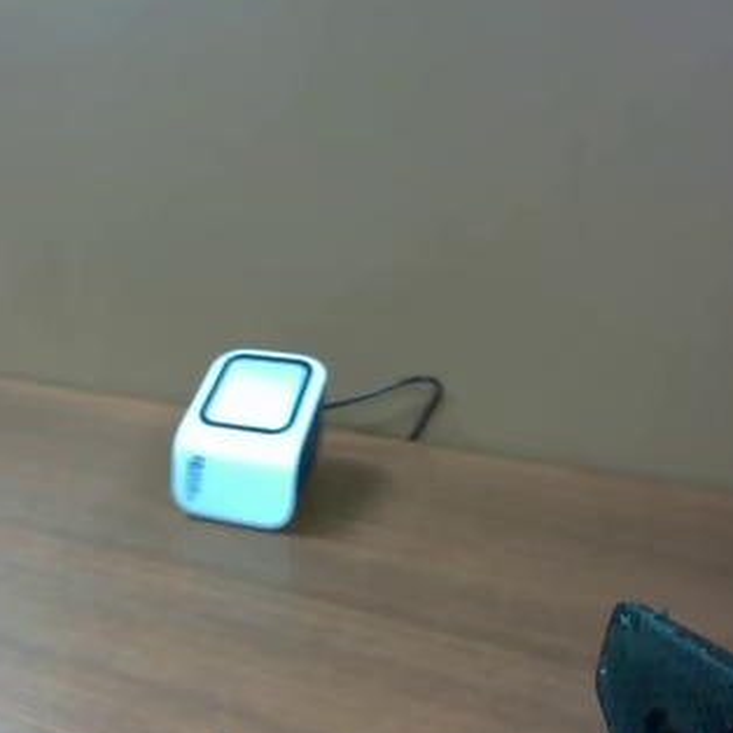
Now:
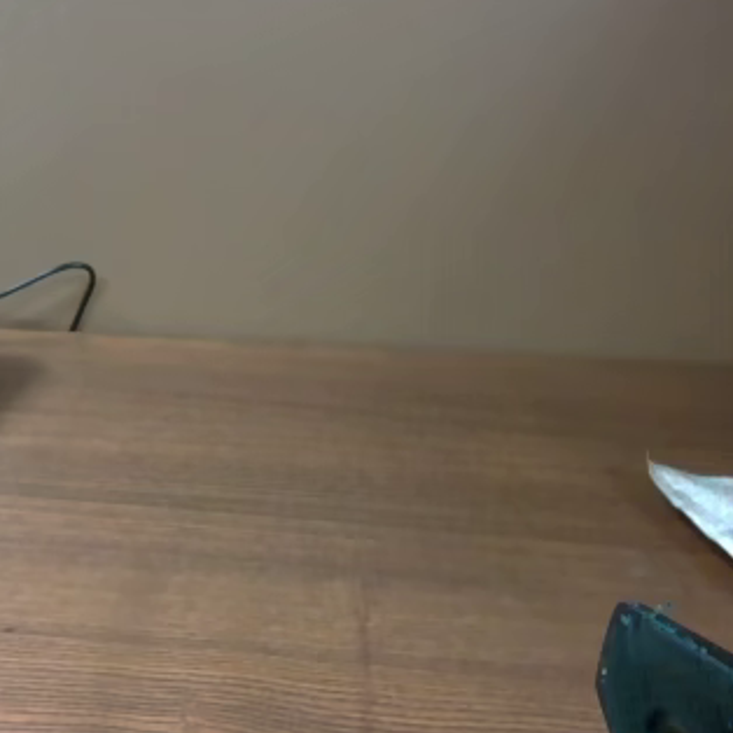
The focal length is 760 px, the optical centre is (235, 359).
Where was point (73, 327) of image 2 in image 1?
[414, 437]
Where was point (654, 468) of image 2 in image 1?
out of view
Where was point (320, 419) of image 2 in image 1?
[697, 575]
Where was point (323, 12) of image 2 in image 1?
[720, 132]
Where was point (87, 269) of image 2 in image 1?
[434, 383]
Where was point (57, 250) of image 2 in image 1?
[405, 362]
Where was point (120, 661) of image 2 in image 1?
out of view
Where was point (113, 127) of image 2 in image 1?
[474, 247]
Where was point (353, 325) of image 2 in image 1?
[731, 466]
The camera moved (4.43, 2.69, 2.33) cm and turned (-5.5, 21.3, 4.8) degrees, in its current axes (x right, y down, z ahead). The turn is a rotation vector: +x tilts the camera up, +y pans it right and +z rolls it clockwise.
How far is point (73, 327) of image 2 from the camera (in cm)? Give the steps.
Same point in image 1: (414, 437)
Lens distortion: small
Corrected for the turn = (414, 437) rotated by (5.5, -21.3, -4.8) degrees = (130, 359)
Shift in x = 130 - 73 = 57 px
Pixels from centre = 130 - 235 = -105 px
Depth = (focal length * move right - pixels from centre * move ahead) / shift = (760 * 4.43 - (-105) * 2.33) / 57 = (3366.8 - (-244.65)) / 57 = 3611.45 / 57 = 63.4 cm
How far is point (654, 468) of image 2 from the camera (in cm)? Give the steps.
Same point in image 1: out of view, so can't triangulate
Estimated depth: about 44.0 cm
